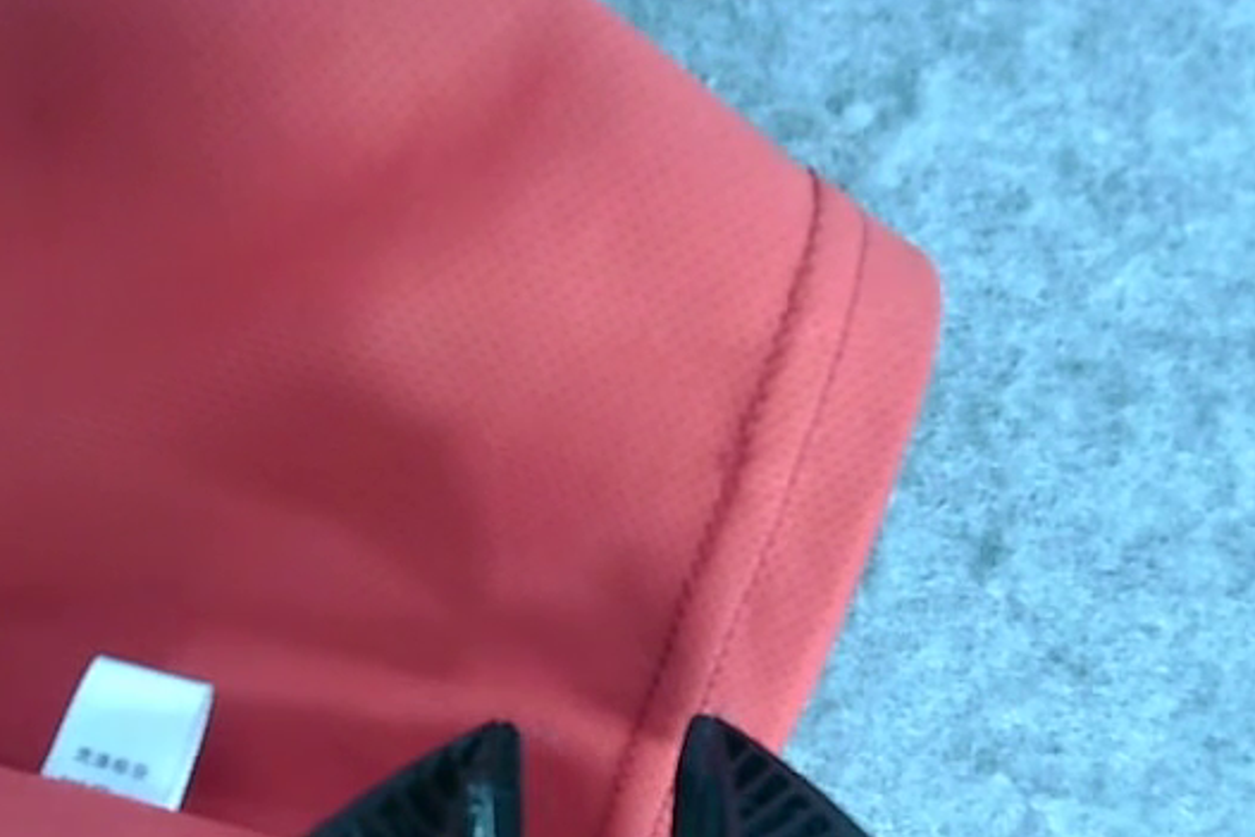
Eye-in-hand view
The red shirt at pixel (351, 397) — depth? Tell me briefly.
Answer:
Somewhere near 5 in.
The small white label at pixel (130, 733) — depth? Tell me briefly.
Answer:
The camera is 5 in from the small white label at pixel (130, 733).
Can you measure the red shirt at pixel (351, 397) to the small white label at pixel (130, 733)? Tell me briefly.
Answer:
My estimate is 2 in.
